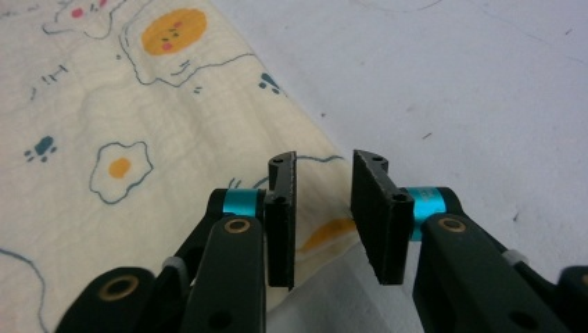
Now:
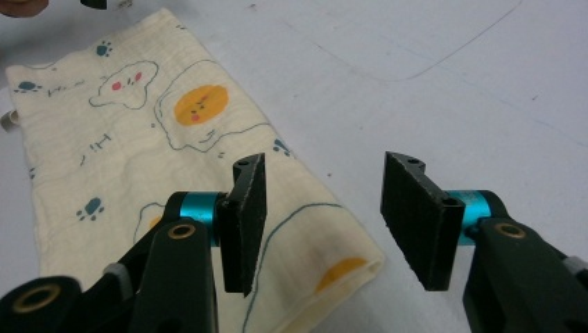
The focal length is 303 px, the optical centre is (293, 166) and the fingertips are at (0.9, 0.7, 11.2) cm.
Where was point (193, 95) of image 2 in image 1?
[165, 20]
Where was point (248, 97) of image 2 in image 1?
[231, 24]
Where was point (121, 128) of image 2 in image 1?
[80, 58]
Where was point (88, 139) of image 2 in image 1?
[40, 70]
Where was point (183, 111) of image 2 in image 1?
[152, 39]
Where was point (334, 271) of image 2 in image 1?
[325, 229]
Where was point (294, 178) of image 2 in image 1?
[283, 122]
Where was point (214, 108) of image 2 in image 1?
[189, 36]
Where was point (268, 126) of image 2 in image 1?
[254, 58]
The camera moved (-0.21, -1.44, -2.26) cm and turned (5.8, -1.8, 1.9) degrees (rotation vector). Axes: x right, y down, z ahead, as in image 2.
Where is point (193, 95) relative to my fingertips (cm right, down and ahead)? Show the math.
Same point in image 1: (165, 20)
Lens distortion: small
Corrected for the turn = (165, 20) rotated by (-5.8, 1.8, -1.9) degrees = (177, 62)
Shift in y = 62 - 95 = -33 px
Pixels from centre = 62 - 166 = -104 px
Depth = (focal length * move down - pixels from centre * move ahead) / shift = (303 * (-1.44) - (-104) * (-2.26)) / (-33) = (-436.32 - 235.04) / (-33) = -671.36 / (-33) = 20.3 cm
Right of the camera = (x - centre x) * depth / focal length = (193 - 293) * 20.3 / 303 = -6.7 cm
Down from the camera = (y - centre y) * depth / focal length = (95 - 166) * 20.3 / 303 = -4.8 cm
From the fingertips = (right, down, depth) - fingertips = (-6.7, -4.8, 20.3) - (0.9, 0.7, 11.2) = (-7.6, -5.5, 9.1) cm
Between the fingers? no
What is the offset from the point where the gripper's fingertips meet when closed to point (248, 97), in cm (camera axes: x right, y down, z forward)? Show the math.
Same point in image 1: (231, 24)
Lens distortion: small
Corrected for the turn = (231, 24) rotated by (-5.8, 1.8, -1.9) degrees = (239, 62)
Shift in y = 62 - 97 = -35 px
Pixels from centre = 62 - 166 = -104 px
Depth = (focal length * move down - pixels from centre * move ahead) / shift = (303 * (-1.44) - (-104) * (-2.26)) / (-35) = (-436.32 - 235.04) / (-35) = -671.36 / (-35) = 19.2 cm
Right of the camera = (x - centre x) * depth / focal length = (248 - 293) * 19.2 / 303 = -2.9 cm
Down from the camera = (y - centre y) * depth / focal length = (97 - 166) * 19.2 / 303 = -4.4 cm
From the fingertips = (right, down, depth) - fingertips = (-2.9, -4.4, 19.2) - (0.9, 0.7, 11.2) = (-3.8, -5.1, 8.0) cm
Between the fingers? no
